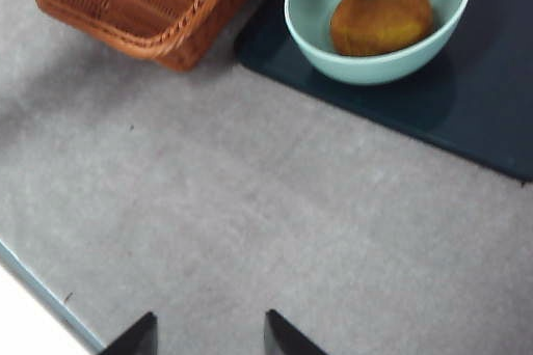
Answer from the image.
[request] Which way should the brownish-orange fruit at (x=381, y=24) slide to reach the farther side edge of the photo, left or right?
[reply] left
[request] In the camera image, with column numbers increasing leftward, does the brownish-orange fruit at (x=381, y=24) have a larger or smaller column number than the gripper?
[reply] smaller
